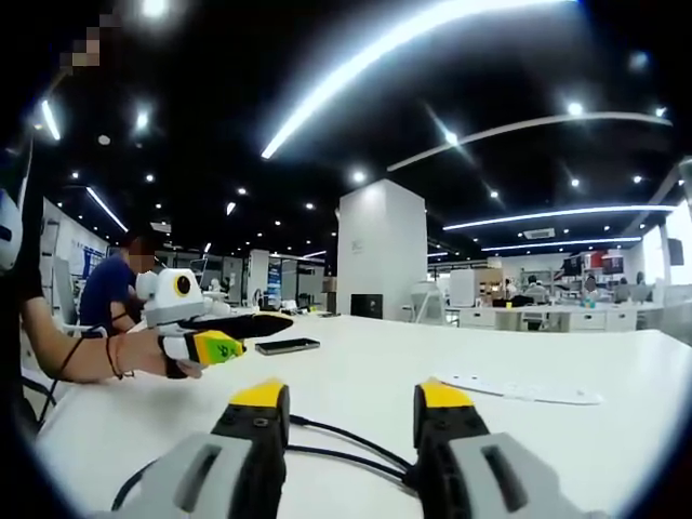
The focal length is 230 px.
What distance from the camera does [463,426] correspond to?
0.062 metres

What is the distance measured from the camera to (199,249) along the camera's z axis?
5127mm

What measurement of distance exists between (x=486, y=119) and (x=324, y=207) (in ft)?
10.842

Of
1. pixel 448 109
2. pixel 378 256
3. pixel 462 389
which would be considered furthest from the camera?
pixel 378 256

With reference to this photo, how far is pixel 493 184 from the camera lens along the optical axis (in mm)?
3084

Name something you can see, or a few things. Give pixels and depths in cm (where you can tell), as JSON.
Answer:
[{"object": "desk", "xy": [541, 368]}, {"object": "cable", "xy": [340, 455]}, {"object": "phone", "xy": [285, 346], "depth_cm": 54.4}]

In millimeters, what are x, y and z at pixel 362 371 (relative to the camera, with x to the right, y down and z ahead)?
(28, 185, 416)

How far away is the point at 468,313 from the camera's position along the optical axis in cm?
207.4

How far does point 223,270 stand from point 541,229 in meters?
8.328

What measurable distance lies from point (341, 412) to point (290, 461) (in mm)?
114

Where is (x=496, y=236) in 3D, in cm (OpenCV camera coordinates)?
(380.4, -102.9, 490.5)

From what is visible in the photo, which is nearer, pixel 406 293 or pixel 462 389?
pixel 462 389

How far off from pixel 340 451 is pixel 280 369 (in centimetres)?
26.0

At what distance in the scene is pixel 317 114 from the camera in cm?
201.7

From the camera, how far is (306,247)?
5.185 m

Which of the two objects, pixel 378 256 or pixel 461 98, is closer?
pixel 461 98

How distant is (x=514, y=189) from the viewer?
121.33 inches

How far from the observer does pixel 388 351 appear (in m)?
0.568
